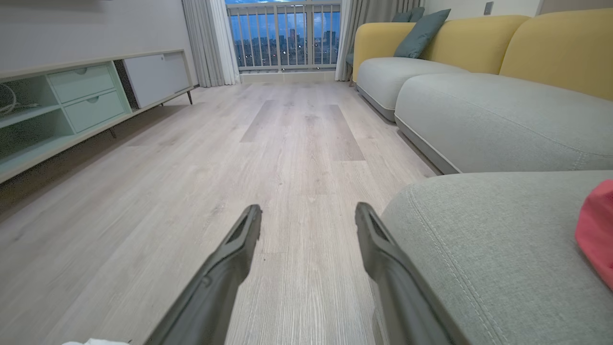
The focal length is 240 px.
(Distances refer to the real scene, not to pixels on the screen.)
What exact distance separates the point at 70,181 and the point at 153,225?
2.384 ft

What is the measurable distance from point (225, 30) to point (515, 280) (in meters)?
3.74

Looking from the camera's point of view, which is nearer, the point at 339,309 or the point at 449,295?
the point at 449,295

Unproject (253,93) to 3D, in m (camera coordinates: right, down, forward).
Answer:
(-0.648, -0.970, 2.927)

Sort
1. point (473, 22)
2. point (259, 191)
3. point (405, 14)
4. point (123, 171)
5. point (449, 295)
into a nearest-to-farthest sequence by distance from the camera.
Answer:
1. point (449, 295)
2. point (259, 191)
3. point (123, 171)
4. point (473, 22)
5. point (405, 14)

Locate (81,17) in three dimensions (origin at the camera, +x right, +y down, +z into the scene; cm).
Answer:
(-153.3, -106.5, 154.3)

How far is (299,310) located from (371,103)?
1892 mm

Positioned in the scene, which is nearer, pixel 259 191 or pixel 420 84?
pixel 259 191

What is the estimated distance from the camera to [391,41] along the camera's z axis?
2522 millimetres

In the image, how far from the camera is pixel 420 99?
1228 mm

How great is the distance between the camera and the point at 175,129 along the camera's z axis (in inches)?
72.60

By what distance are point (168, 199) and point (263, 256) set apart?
0.56 meters

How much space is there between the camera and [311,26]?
3.54 m

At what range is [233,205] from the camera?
95.8 centimetres

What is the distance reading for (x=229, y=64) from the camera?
3.33 m

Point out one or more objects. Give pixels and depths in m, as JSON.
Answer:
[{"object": "balcony railing", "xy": [282, 43], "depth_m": 3.627}, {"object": "low pale green cabinet", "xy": [72, 96], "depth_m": 1.175}, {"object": "grey sofa", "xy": [479, 114], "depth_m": 0.805}]

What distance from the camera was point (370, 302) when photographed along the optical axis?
0.59m

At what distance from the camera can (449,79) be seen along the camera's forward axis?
1.19 m
